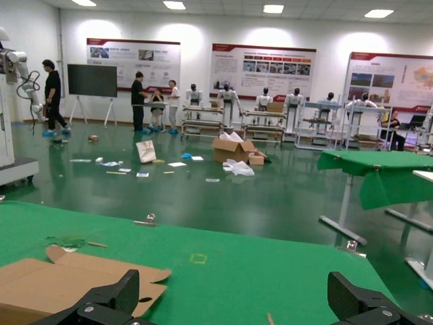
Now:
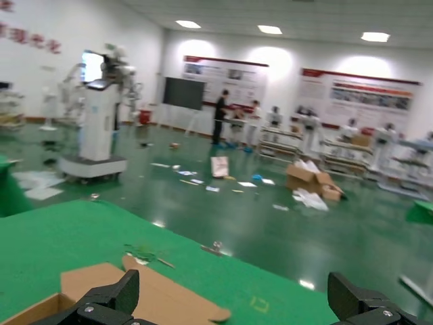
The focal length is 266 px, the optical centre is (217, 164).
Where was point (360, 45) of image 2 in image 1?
[261, 18]
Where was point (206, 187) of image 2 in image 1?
[136, 174]
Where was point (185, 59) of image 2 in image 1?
[88, 43]
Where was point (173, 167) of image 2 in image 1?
[96, 160]
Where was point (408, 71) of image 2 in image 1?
[305, 39]
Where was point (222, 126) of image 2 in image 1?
[143, 111]
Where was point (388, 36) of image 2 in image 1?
[283, 7]
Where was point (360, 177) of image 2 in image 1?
[279, 140]
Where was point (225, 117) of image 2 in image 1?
[144, 101]
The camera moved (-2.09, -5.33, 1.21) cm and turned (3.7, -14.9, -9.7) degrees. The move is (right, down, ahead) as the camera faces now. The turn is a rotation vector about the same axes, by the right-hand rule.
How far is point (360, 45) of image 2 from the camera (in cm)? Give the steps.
In image 1: (261, 18)
Lens distortion: small
Corrected for the turn = (261, 18) rotated by (-3.7, 14.9, 9.7) degrees = (359, 43)
Disparity in y = 43 − 45 = -2 px, too small to triangulate
Depth ≈ 620.4 cm
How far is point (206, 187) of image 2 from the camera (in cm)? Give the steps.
In image 1: (136, 174)
Lens distortion: small
Corrected for the turn = (136, 174) rotated by (-3.7, 14.9, 9.7) degrees = (205, 183)
Disparity in y = 183 − 187 = -4 px, too small to triangulate
Depth ≈ 380.0 cm
